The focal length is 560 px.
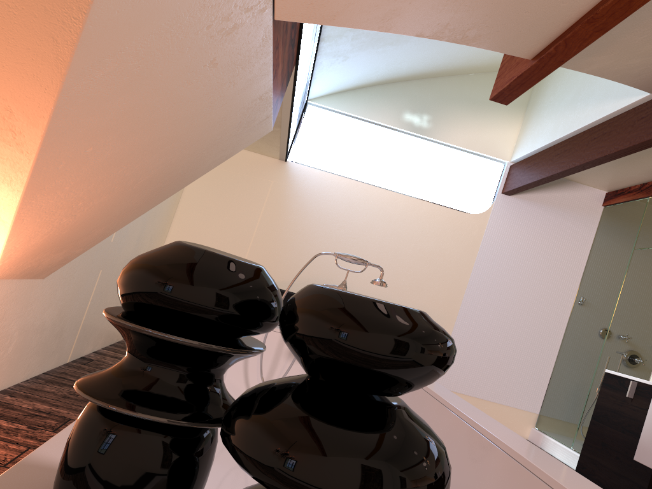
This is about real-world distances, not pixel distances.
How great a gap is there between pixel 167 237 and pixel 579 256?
12.9 ft

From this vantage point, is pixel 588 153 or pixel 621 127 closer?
pixel 621 127

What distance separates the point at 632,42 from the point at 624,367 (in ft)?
9.27

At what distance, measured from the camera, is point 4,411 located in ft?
7.91

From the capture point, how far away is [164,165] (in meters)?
2.23

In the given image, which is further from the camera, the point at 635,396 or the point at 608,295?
the point at 608,295

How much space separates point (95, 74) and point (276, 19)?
0.59 meters

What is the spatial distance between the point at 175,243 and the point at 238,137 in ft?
7.32

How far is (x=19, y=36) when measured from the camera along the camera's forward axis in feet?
3.79

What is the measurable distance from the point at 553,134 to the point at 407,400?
3.56 m

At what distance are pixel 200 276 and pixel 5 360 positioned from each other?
2643 millimetres

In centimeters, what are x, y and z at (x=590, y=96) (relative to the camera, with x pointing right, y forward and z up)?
(199, 424, 128)

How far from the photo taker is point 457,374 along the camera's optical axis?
5367mm

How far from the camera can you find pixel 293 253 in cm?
523

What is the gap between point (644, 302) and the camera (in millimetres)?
4452

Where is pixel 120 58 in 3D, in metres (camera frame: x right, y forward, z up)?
(-0.47, 1.30, 0.48)

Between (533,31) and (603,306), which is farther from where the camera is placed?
(603,306)

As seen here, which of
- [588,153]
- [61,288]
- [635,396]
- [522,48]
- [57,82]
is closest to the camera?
[57,82]

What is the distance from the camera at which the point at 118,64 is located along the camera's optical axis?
1316 mm

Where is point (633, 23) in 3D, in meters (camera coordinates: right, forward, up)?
(1.23, 2.26, 0.97)

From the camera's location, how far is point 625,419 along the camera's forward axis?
7.01 ft

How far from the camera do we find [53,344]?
10.3 ft

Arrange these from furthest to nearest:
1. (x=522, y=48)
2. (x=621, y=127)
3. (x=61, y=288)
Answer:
(x=621, y=127) > (x=61, y=288) > (x=522, y=48)
